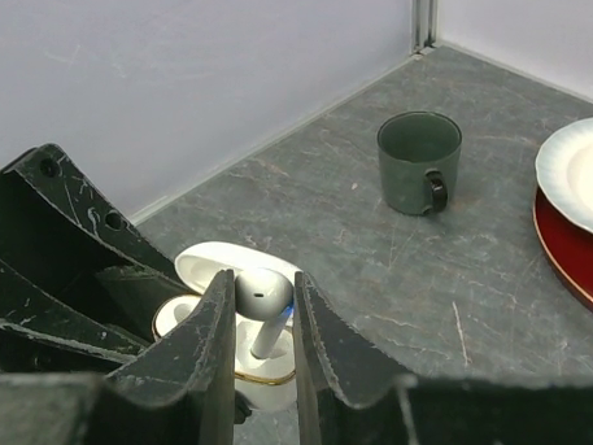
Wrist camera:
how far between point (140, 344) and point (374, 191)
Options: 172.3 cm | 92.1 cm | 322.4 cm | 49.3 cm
49.3 cm
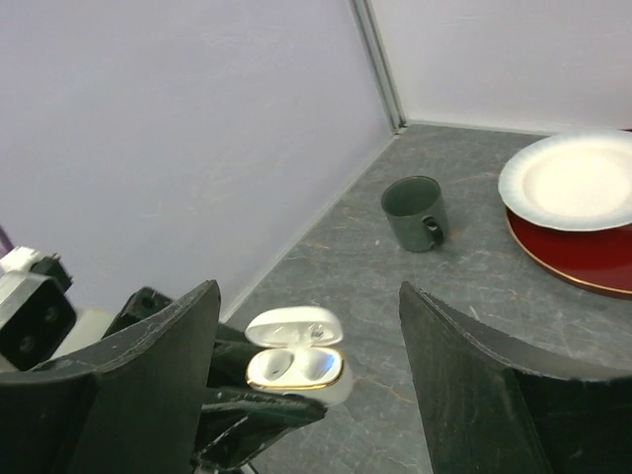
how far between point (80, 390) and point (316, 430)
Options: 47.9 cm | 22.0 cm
47.9 cm
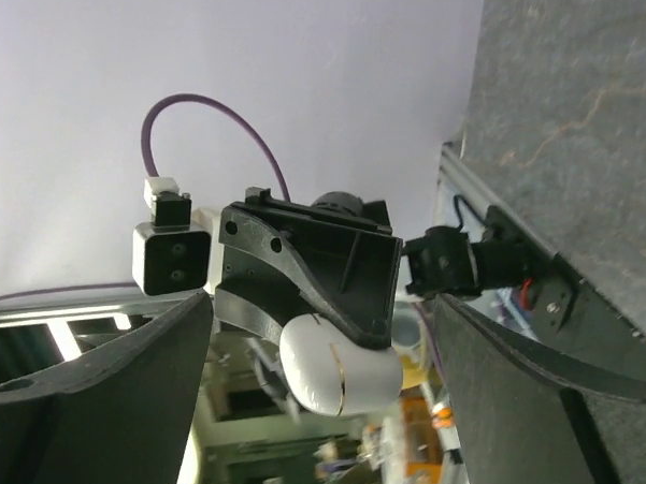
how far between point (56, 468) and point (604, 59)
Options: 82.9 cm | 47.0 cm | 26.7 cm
47.0 cm
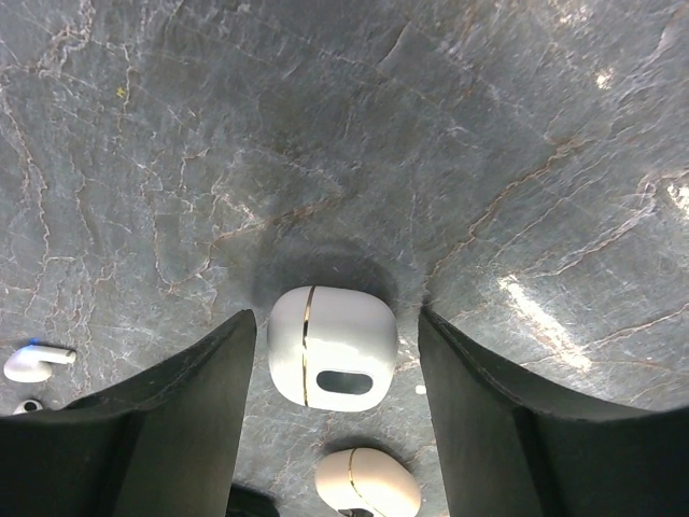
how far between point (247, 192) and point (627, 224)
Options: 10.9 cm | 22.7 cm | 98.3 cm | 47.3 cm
10.9 cm
